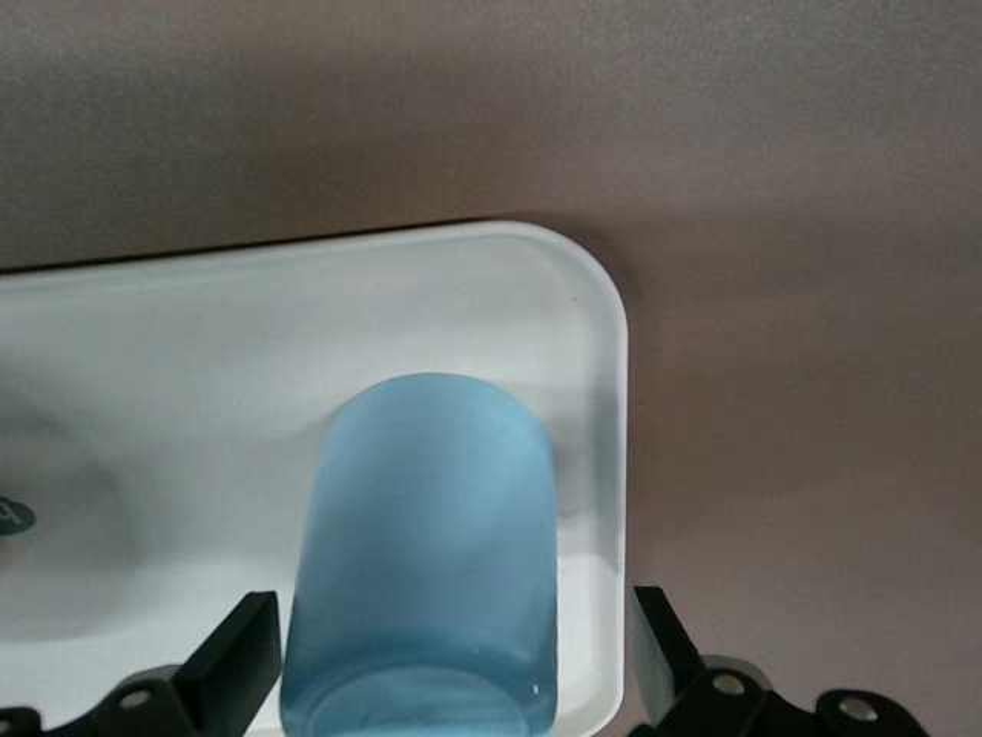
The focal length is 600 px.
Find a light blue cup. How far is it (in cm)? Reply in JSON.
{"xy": [422, 553], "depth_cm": 12.8}
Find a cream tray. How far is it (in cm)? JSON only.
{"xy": [184, 399], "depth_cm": 17.4}
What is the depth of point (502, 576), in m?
0.129
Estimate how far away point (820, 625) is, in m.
0.240
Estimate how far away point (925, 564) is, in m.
0.227
